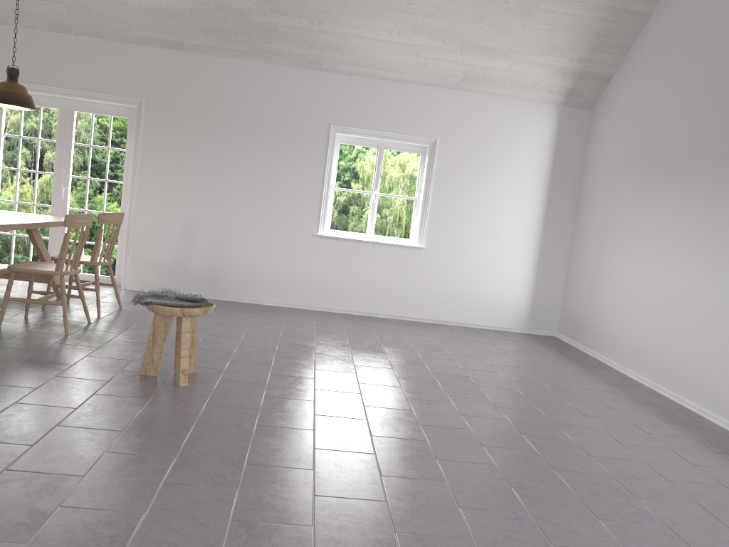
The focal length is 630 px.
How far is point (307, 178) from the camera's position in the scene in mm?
7021

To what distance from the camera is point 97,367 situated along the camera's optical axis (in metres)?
3.97

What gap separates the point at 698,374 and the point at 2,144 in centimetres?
718

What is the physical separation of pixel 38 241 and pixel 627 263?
5.48 m

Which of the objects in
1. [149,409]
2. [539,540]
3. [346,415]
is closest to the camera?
[539,540]

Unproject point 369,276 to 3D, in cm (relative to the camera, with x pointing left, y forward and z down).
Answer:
(-5, 719, 4)

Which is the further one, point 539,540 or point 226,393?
point 226,393

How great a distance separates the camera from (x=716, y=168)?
189 inches

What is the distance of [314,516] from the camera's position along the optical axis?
2408mm

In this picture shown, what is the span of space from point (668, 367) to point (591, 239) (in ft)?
6.64

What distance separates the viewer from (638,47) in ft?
20.5

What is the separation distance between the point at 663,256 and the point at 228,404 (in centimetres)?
389

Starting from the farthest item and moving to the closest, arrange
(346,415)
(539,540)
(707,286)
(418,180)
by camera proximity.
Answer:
(418,180) → (707,286) → (346,415) → (539,540)

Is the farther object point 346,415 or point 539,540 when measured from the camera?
point 346,415

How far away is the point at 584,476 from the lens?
3151mm

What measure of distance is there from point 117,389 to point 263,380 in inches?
36.1

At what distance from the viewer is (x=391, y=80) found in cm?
697

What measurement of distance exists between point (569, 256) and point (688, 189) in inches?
89.9

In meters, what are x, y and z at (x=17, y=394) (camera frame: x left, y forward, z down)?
(1.82, 3.31, 0.64)

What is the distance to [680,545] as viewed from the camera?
255 cm

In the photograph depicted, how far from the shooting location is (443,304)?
7.29m

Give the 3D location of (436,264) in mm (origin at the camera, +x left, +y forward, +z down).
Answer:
(-820, 7234, -102)

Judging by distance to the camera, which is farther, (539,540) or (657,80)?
(657,80)
